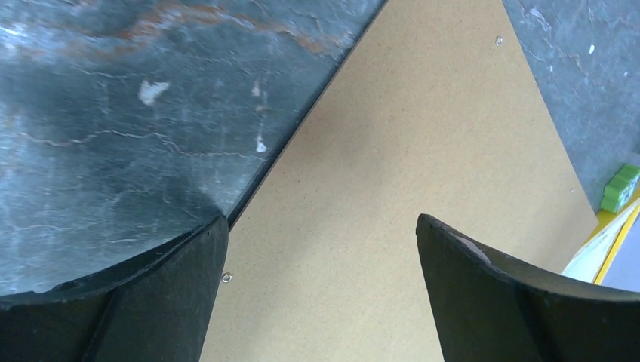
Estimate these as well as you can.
Tell me the distance between the camera and the point at x=601, y=179. [millimetres]
~424 mm.
Tell me which of the point at x=385, y=285 and the point at x=390, y=32 sits nearer to the lens.
The point at x=390, y=32.
What's farther from the viewpoint: the point at x=200, y=344 or the point at x=345, y=186?
The point at x=345, y=186.
Estimate the real-world distance between the point at x=260, y=256 and the point at x=390, y=32. [millimetres]
~124 mm.
How far into the scene is the point at x=260, y=256, counting from the camera in millimetres?
~165 mm.
